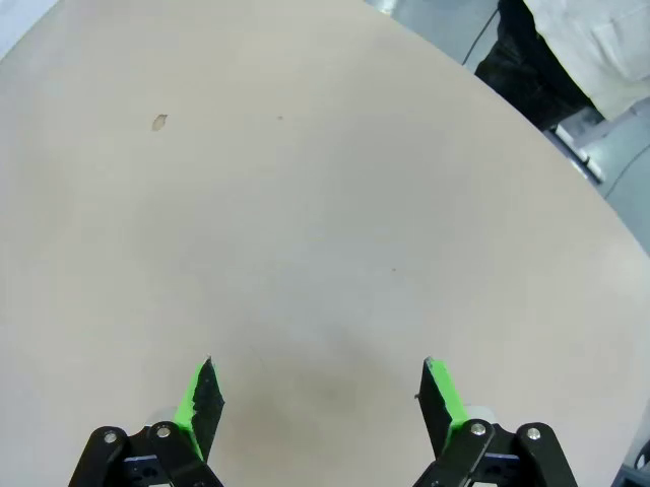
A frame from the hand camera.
Which one is more in the foreground, the point at (428, 201) or the person near (528, 51)? -> the point at (428, 201)
From the camera, how far is the point at (403, 140), in centimetres? -> 29 cm
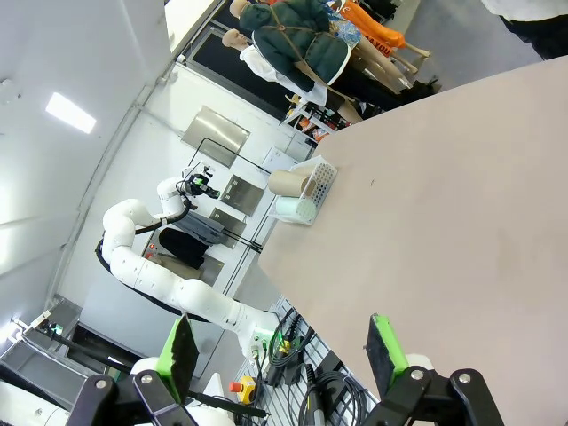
Which one is more in the foreground, the point at (125, 97) or the point at (292, 412)? -> the point at (292, 412)
From the camera, how far is the point at (129, 88), in centimetres? -> 332 cm
